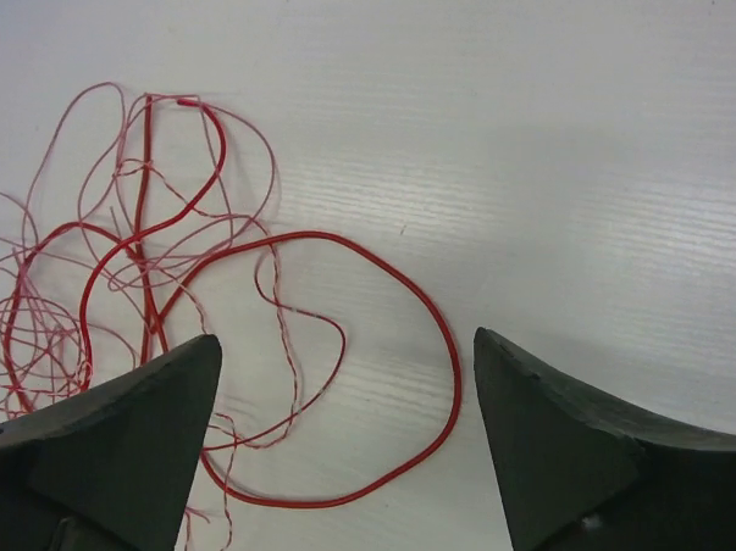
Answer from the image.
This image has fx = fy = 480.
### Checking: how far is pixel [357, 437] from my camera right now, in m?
0.230 m

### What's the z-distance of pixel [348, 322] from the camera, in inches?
9.1 in

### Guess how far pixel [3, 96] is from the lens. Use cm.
31.3 cm

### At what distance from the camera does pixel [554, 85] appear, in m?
0.196 m

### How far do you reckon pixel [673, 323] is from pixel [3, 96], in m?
0.403 m

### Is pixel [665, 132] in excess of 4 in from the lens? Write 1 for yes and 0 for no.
1

